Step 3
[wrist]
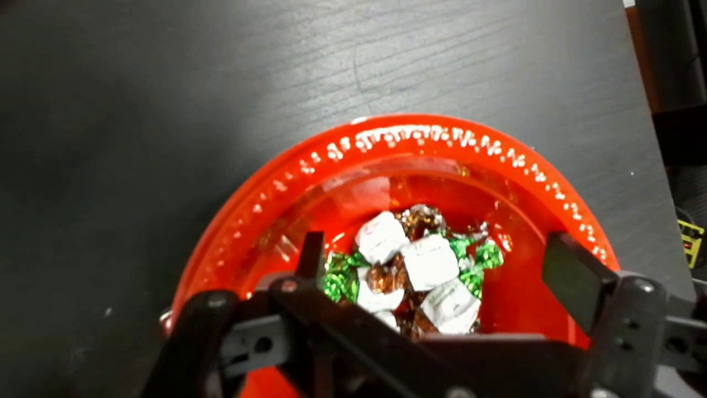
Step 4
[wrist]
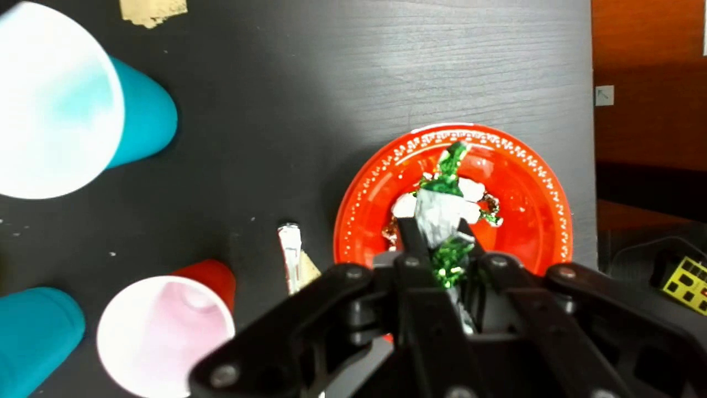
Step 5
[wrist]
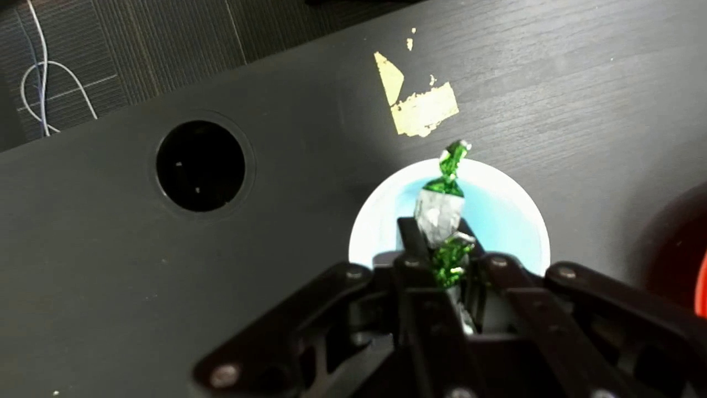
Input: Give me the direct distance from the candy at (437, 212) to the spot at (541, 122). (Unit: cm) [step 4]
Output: approx. 23.2 cm
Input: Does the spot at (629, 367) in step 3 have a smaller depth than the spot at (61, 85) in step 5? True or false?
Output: true
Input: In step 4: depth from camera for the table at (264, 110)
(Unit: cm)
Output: approx. 32.6 cm
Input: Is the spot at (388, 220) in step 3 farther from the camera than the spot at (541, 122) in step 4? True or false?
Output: false
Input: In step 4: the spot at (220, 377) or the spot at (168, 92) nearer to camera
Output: the spot at (220, 377)
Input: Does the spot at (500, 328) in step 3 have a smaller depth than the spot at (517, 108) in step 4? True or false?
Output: true
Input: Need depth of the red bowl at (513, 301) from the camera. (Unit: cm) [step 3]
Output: approx. 18.7 cm
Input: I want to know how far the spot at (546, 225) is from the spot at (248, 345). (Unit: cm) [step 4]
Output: approx. 28.4 cm
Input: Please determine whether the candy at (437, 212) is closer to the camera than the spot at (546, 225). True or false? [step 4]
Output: true
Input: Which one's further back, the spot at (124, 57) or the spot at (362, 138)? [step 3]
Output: the spot at (124, 57)
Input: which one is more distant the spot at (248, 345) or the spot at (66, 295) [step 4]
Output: the spot at (66, 295)
